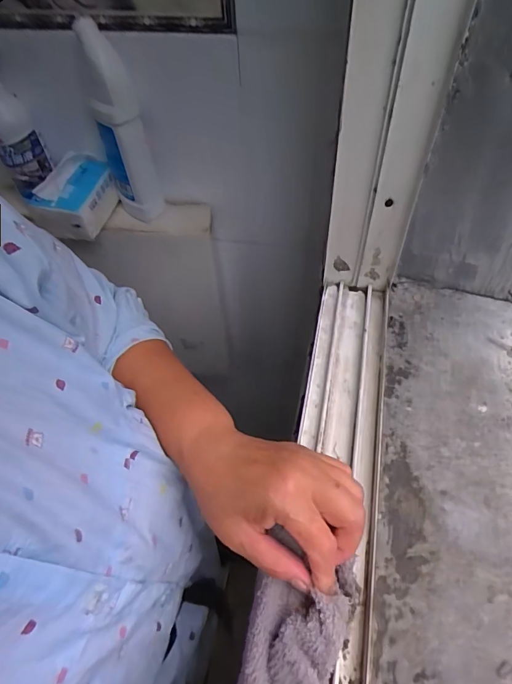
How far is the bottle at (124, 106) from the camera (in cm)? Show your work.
Opposite edges: (90, 18), (145, 221)
Actual size ≈ 28.5 cm
Apparent size = sqrt((145 - 90)^2 + (221 - 18)^2) = 210 px
Focal length ≈ 410 px
Depth = focal length * actual size / apparent size = 410 * 28.5 / 210 = 55.6 cm
